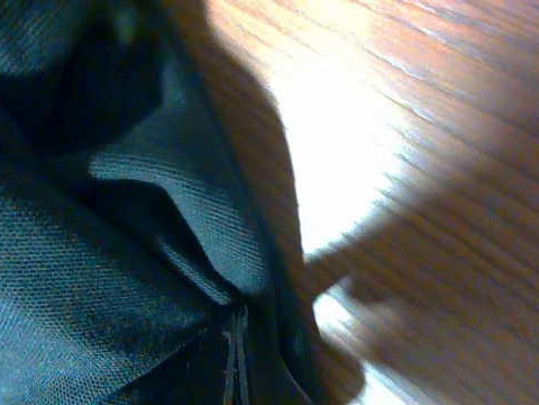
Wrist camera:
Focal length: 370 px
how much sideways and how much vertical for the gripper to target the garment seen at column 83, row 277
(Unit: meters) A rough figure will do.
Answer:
left 0.04m; up 0.01m
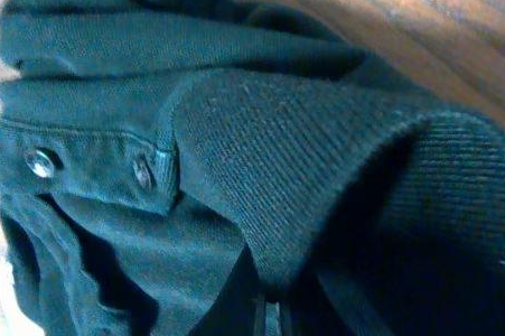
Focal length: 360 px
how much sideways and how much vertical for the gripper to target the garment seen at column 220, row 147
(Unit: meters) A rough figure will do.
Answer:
left 0.01m; up 0.03m
